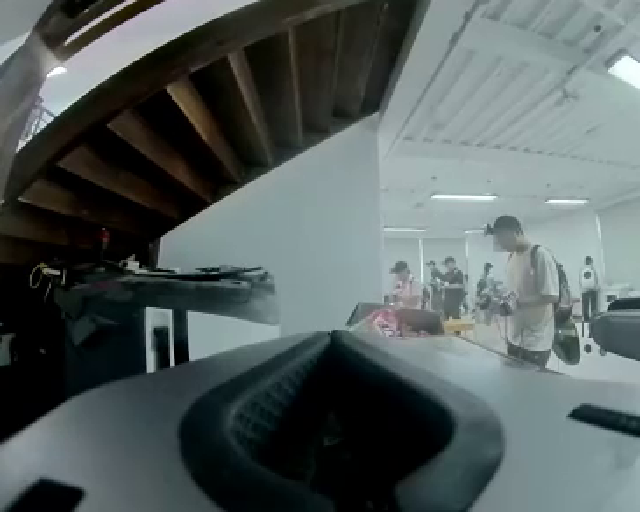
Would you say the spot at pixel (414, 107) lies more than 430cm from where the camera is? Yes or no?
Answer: no
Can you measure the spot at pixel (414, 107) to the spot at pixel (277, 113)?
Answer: approximately 114cm
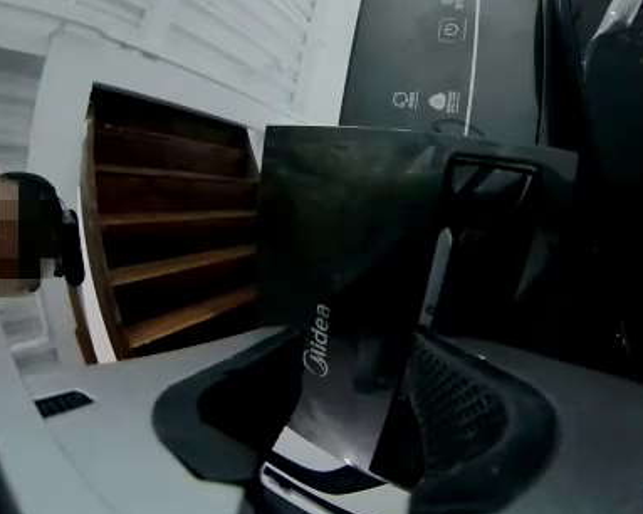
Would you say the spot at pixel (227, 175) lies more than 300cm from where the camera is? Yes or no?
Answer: no
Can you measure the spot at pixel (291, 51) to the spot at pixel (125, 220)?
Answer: approximately 252cm
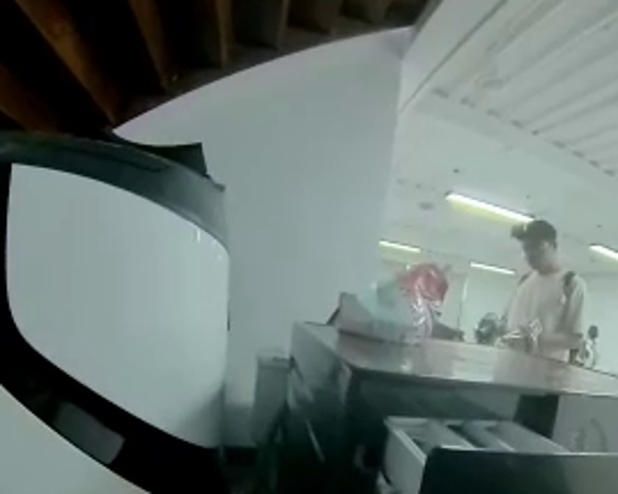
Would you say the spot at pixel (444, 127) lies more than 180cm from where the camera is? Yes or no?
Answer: yes
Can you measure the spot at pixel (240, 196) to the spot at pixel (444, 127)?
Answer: approximately 209cm
